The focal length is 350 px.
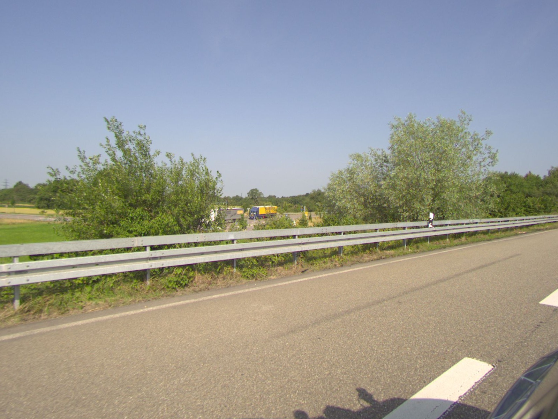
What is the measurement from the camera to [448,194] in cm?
1814

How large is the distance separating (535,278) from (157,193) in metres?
9.43

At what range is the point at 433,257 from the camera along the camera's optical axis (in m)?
10.6

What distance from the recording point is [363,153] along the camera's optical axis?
23.7 meters

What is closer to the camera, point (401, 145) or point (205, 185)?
point (205, 185)

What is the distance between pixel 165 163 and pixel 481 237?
48.9 feet

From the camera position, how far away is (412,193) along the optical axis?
20285 millimetres

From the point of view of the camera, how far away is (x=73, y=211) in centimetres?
1056

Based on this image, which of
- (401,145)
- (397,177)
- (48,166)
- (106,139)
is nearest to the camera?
(106,139)

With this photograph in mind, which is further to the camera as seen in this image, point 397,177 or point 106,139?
point 397,177

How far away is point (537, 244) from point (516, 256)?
4.97 metres

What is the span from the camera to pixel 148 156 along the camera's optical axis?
1079 centimetres

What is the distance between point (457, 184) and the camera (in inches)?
791

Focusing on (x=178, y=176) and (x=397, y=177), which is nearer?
(x=178, y=176)

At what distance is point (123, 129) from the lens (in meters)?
9.58

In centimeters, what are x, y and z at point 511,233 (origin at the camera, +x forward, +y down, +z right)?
(2137, 133, 1352)

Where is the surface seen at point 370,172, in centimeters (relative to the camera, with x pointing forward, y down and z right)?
(2304, -233, 588)

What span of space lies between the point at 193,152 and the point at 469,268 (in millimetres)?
8177

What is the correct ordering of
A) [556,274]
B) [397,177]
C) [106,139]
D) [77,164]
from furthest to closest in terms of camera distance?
[397,177] > [77,164] > [106,139] > [556,274]

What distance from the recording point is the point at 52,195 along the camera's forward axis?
35.2ft

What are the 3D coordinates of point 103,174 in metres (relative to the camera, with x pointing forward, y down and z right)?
(10.58, -1.08, -5.58)

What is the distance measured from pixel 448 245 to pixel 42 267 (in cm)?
1351

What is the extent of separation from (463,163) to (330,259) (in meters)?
13.6
